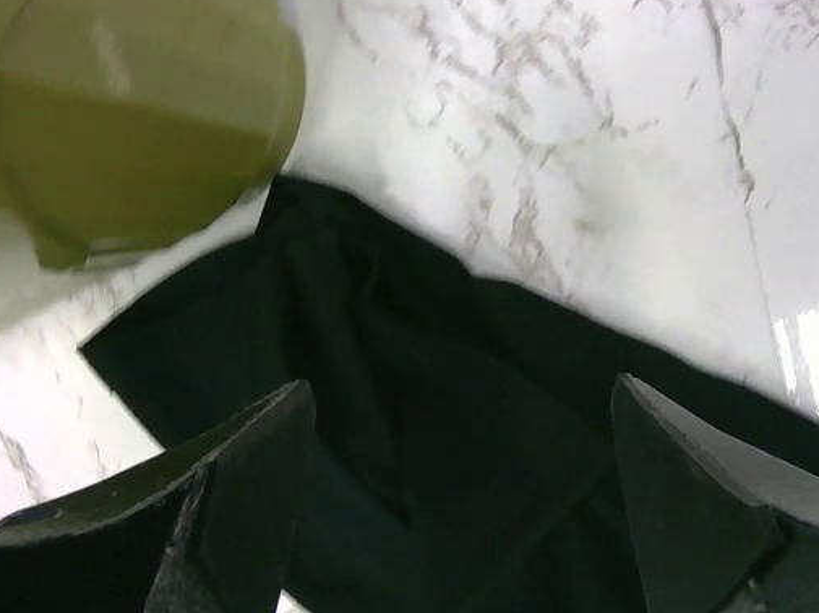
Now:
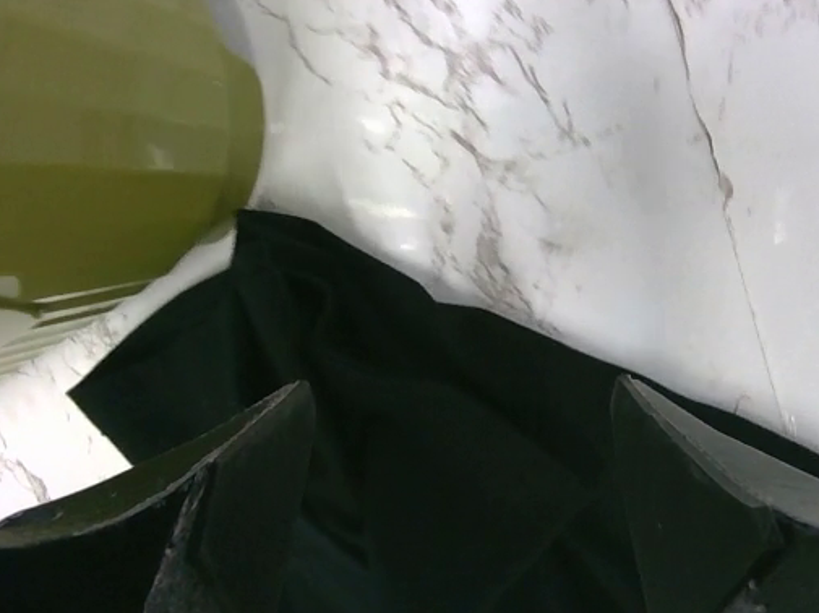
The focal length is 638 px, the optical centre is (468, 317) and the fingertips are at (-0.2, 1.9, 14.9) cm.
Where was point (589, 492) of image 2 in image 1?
[610, 454]
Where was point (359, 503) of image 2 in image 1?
[397, 459]
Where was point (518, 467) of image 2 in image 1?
[547, 430]
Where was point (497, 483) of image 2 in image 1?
[529, 444]
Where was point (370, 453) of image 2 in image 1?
[409, 413]
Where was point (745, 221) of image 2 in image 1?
[763, 213]
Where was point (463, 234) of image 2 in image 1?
[500, 211]
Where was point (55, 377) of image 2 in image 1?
[46, 336]
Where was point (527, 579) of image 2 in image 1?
[555, 534]
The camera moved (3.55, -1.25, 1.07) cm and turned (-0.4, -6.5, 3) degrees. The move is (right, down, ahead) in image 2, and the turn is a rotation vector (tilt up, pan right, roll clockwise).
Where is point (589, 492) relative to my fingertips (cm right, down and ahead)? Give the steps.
In image 1: (610, 454)
Lens distortion: small
Without the rotation = (610, 454) rotated by (0.4, 6.5, -3) degrees = (695, 444)
Shift in x = 695 - 589 = 106 px
Pixels from centre = 695 - 468 = 227 px
Depth = (focal length × move right - pixels from centre × move ahead) / shift = (638 × 3.55 - 227 × 1.07) / 106 = (2264.9 - 242.89) / 106 = 2022.01 / 106 = 19.1 cm
Right of the camera = (x - centre x) × depth / focal length = (589 - 468) × 19.1 / 638 = 3.6 cm
Down from the camera = (y - centre y) × depth / focal length = (492 - 317) × 19.1 / 638 = 5.2 cm
From the fingertips = (right, down, depth) - fingertips = (3.6, 5.2, 19.1) - (-0.2, 1.9, 14.9) = (3.8, 3.3, 4.2) cm
Between the fingers? no
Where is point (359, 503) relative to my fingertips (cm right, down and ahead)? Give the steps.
In image 1: (397, 459)
Lens distortion: small
Without the rotation = (397, 459) rotated by (0.4, 6.5, -3) degrees = (477, 455)
Shift in x = 477 - 359 = 118 px
Pixels from centre = 477 - 468 = 9 px
Depth = (focal length × move right - pixels from centre × move ahead) / shift = (638 × 3.55 - 9 × 1.07) / 118 = (2264.9 - 9.63) / 118 = 2255.27 / 118 = 19.1 cm
Right of the camera = (x - centre x) × depth / focal length = (359 - 468) × 19.1 / 638 = -3.3 cm
Down from the camera = (y - centre y) × depth / focal length = (503 - 317) × 19.1 / 638 = 5.6 cm
From the fingertips = (right, down, depth) - fingertips = (-3.3, 5.6, 19.1) - (-0.2, 1.9, 14.9) = (-3.1, 3.7, 4.2) cm
Between the fingers? no
